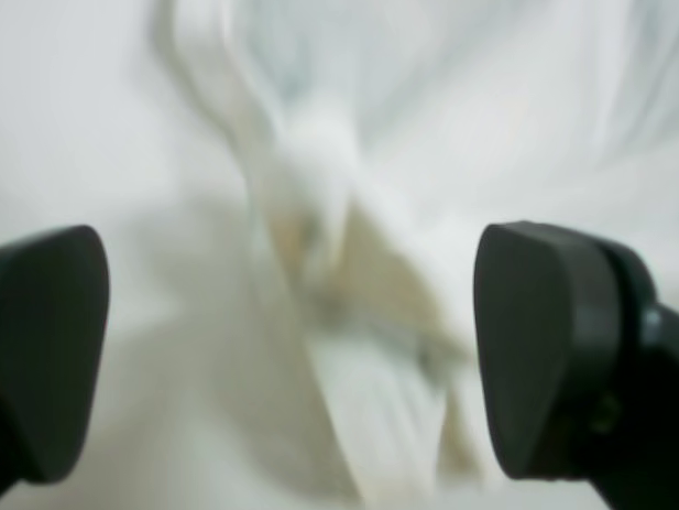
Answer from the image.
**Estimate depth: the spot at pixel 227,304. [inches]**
Around 8.5 in.

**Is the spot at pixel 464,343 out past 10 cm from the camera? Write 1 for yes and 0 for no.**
1

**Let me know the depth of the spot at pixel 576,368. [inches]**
I'd estimate 2.9 in.

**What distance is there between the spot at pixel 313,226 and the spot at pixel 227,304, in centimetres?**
approx 4.4 cm

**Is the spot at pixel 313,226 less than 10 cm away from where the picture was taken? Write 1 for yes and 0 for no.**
0

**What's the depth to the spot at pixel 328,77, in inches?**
8.0 in.

